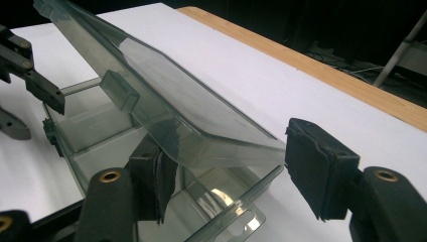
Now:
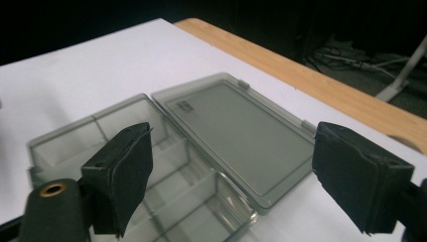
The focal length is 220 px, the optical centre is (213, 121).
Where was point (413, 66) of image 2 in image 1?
[388, 72]
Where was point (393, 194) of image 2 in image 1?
on the gripper
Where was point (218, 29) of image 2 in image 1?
[217, 17]
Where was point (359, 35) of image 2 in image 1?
[339, 43]
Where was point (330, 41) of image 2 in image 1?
[314, 48]
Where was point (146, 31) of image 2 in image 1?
[147, 12]
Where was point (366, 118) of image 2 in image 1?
[361, 99]
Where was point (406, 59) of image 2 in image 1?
[381, 68]
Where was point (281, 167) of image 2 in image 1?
hidden
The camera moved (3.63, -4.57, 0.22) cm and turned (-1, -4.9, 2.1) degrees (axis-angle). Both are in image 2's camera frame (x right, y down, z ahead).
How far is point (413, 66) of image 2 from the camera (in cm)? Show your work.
Match in image 1: (388, 72)
Lens distortion: small
With the camera's turn undone = (388, 72) rotated by (1, 4.9, -2.1) degrees = (420, 57)
Disparity in y = 57 - 66 = -9 px, too small to triangulate
Depth: about 120.3 cm
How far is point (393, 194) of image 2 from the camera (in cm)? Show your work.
Match in image 1: it moves with the camera, so can't triangulate
Depth: about 6.2 cm
